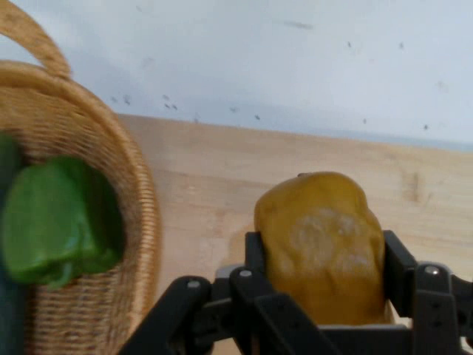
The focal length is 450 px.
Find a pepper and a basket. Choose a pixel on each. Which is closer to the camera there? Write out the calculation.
Pepper: pixel (63, 231), depth ≈ 28.2 cm
Basket: pixel (53, 116), depth ≈ 35.3 cm
Depths: 28.2 < 35.3
Closer: pepper
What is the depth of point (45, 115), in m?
0.35
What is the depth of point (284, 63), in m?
0.39
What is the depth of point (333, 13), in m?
0.39
